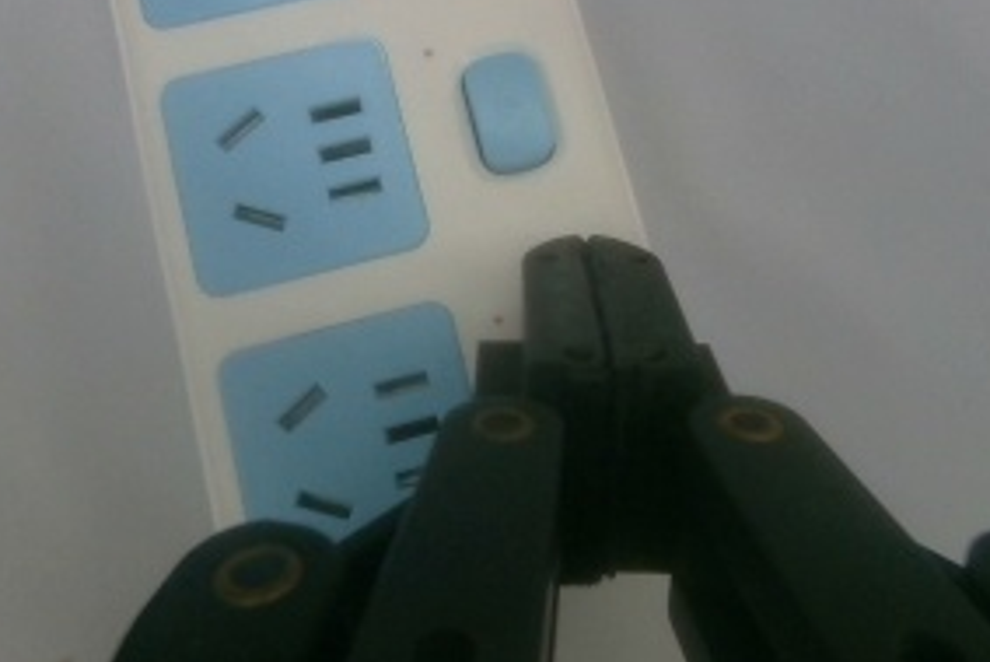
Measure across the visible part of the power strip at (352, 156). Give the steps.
True size ≈ 7.0 cm
Edge pixels: (148, 197), (604, 106)
Apparent size = √((604 - 148)² + (197 - 106)²) = 465 px
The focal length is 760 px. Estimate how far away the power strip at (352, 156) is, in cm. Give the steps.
Depth = focal length · true size / apparent size = 760 · 7.0 / 465 = 11.4 cm
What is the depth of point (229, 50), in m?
0.12
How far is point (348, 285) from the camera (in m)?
0.11
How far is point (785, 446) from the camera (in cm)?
6.8
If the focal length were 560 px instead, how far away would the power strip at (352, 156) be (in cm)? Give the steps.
Depth = focal length · true size / apparent size = 560 · 7.0 / 465 = 8.4 cm
